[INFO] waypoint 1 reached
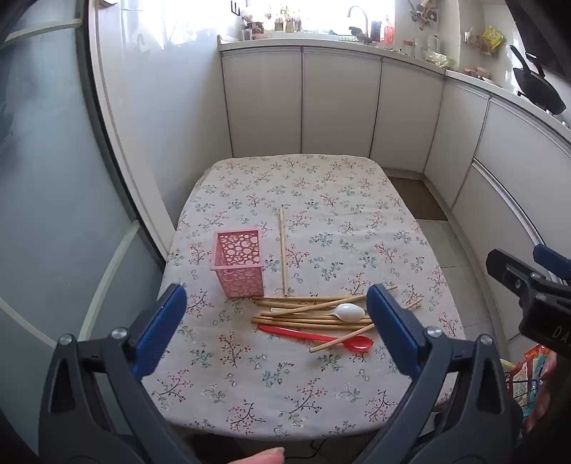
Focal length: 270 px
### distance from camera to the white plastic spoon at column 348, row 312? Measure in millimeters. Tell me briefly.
327 mm or so.

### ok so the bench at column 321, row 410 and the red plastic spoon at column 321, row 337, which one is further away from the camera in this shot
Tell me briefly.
The red plastic spoon, I'd say.

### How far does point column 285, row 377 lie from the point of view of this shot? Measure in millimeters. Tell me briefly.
Around 269 mm.

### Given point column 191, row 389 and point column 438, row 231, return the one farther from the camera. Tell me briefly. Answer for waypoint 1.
Point column 438, row 231 sits farther back.

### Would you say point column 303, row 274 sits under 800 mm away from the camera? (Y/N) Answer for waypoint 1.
Y.

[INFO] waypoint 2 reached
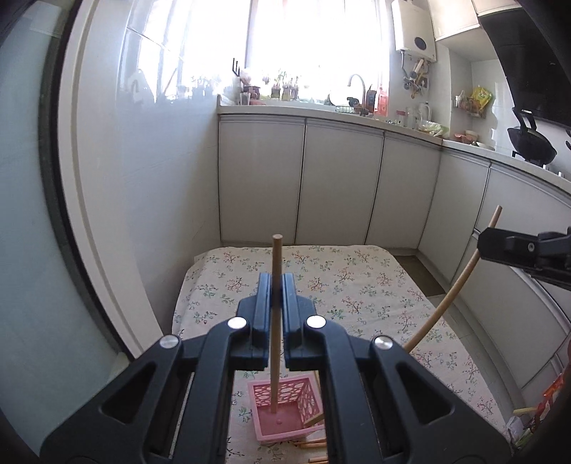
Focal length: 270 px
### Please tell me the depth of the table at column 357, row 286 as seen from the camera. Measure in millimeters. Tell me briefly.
Its depth is about 526 mm.

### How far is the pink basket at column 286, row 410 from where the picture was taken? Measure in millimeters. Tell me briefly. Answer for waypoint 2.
Looks like 233 mm.

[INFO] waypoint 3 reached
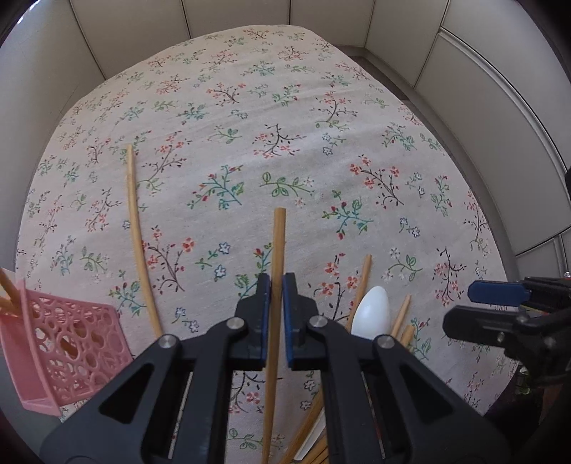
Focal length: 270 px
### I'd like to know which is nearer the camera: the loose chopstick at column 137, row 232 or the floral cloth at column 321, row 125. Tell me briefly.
The loose chopstick sits closer.

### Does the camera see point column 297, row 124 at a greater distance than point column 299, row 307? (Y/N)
Y.

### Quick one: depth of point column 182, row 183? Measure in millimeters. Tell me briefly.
About 189 mm from the camera.

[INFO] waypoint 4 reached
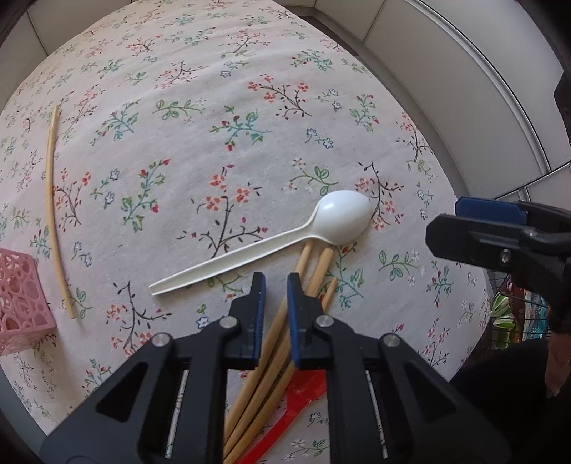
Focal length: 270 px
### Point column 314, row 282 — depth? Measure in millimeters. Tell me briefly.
It's 131 mm away.

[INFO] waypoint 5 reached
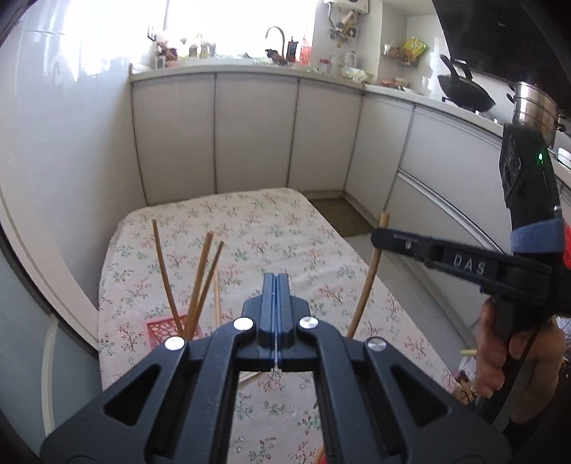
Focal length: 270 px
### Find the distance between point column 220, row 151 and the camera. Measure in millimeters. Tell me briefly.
1009 mm.

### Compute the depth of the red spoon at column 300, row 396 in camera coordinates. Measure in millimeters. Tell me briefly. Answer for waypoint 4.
It's about 112 mm away.

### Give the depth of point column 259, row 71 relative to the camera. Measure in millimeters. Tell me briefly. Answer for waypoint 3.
Around 262 mm.

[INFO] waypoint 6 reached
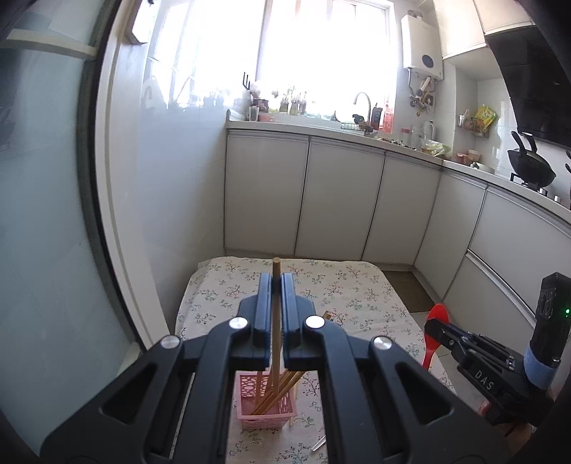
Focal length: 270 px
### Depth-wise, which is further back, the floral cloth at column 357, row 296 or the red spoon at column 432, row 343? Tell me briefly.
The floral cloth, it's more distant.

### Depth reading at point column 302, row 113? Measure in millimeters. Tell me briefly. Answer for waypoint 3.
Roughly 225 mm.

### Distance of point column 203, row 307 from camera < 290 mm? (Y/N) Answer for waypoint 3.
Y.

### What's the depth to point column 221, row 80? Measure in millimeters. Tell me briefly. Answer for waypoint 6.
748 mm from the camera.

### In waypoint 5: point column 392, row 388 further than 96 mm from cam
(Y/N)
N.

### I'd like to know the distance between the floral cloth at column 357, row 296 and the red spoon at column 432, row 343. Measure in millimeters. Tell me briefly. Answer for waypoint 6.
They're about 457 mm apart.

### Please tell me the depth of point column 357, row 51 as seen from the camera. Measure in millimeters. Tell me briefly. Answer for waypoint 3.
800 mm, roughly.

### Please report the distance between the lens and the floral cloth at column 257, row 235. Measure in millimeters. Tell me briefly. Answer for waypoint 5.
The camera is 565 mm from the floral cloth at column 257, row 235.

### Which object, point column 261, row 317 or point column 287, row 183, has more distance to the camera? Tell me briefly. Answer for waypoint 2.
I think point column 287, row 183.

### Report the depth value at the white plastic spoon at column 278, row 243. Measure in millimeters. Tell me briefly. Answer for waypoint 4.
Roughly 138 mm from the viewpoint.

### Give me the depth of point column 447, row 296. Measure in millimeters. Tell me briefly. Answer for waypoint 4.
Somewhere near 150 mm.

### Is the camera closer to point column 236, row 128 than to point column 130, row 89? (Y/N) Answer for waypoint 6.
N.

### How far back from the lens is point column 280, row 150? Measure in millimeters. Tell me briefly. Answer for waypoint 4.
About 153 mm from the camera.

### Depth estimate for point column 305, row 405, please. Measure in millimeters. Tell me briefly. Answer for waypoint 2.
Roughly 209 mm.

